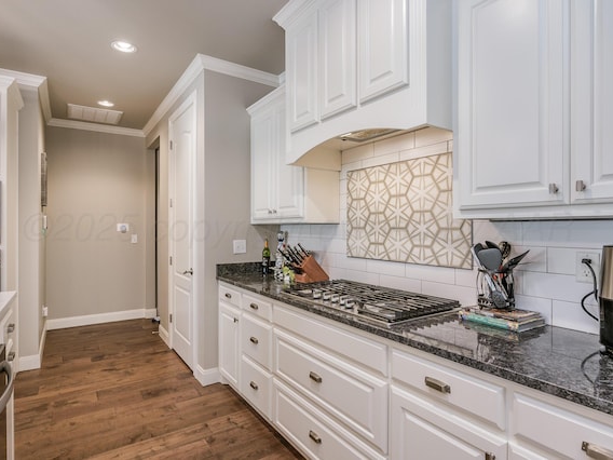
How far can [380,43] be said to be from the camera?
173 centimetres

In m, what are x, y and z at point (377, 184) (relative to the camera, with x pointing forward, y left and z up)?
(2.37, -0.45, 0.29)

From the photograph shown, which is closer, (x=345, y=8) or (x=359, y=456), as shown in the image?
(x=359, y=456)

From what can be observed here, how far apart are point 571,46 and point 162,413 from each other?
118 inches

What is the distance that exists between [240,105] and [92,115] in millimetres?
2300

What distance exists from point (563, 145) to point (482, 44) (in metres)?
0.53

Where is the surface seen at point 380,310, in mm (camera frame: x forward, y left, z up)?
(1627, -324, -353)

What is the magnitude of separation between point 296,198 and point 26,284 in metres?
2.76

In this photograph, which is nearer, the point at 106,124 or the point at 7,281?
the point at 7,281

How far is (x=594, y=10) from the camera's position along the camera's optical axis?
3.85ft

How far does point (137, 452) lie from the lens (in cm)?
213

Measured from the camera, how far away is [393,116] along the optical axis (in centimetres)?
168

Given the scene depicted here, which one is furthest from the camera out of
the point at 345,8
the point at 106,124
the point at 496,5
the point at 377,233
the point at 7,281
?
the point at 106,124

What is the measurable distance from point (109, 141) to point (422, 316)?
478 centimetres

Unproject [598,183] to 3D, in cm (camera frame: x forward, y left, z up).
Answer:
(117, -91, 15)

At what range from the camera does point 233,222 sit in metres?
3.15

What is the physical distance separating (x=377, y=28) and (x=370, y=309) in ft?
4.28

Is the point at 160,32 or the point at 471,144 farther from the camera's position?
the point at 160,32

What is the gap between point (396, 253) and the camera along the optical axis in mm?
2254

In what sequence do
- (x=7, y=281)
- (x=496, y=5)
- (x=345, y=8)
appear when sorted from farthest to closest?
1. (x=7, y=281)
2. (x=345, y=8)
3. (x=496, y=5)

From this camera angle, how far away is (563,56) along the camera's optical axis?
4.07 feet

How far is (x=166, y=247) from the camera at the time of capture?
4.19m

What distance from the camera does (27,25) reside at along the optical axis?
2.49 meters
